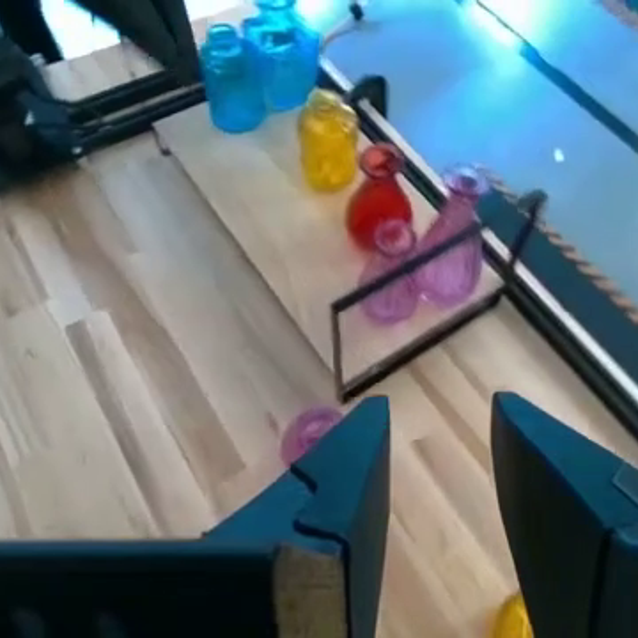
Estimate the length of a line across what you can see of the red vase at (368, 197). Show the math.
Actual size ≈ 5.4 cm
Endpoints: (349, 200), (402, 192)
Size in pixels = √((402 - 349)² + (200 - 192)²) = 54 px
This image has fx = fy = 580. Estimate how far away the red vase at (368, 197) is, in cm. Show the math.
Depth = focal length × actual size / size in pixels = 580 × 5.4 / 54 = 58.0 cm
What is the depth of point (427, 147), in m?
1.95
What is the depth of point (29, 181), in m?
0.67
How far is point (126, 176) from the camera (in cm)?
68.3
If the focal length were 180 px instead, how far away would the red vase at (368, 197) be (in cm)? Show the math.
Depth = focal length × actual size / size in pixels = 180 × 5.4 / 54 = 18.0 cm
